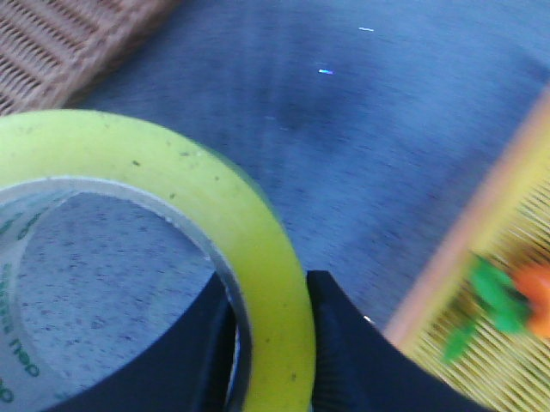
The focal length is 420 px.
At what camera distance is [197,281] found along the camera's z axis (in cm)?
28.4

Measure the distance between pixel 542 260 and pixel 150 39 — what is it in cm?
31.8

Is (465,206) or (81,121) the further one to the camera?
(465,206)

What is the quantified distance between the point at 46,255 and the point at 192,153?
0.246 m

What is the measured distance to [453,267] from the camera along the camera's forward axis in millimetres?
245

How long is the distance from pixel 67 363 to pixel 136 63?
0.695 feet

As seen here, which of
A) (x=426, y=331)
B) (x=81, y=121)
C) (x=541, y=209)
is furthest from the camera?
(x=541, y=209)

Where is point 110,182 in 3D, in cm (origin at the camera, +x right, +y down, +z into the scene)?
(-3.0, -0.3, 8.0)

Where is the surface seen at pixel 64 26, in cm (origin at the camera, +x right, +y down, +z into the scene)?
(-14.9, -12.2, 30.6)

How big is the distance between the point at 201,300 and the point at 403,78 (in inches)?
11.10

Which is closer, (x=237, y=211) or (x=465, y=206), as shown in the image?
(x=237, y=211)

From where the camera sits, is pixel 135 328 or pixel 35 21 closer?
pixel 135 328

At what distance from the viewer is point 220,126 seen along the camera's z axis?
12.16 inches

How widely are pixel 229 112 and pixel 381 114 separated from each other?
0.113 meters

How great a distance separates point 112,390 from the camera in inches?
2.38

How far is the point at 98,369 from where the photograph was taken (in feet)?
0.883

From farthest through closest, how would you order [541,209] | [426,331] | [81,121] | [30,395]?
1. [541,209]
2. [426,331]
3. [30,395]
4. [81,121]

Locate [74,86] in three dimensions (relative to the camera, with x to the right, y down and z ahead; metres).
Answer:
(-0.134, -0.074, 0.288)

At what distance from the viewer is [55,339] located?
27.3 centimetres

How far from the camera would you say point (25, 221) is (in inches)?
4.41

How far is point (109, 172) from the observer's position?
0.263 feet

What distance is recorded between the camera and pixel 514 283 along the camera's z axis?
0.858ft

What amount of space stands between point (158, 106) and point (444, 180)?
0.704ft
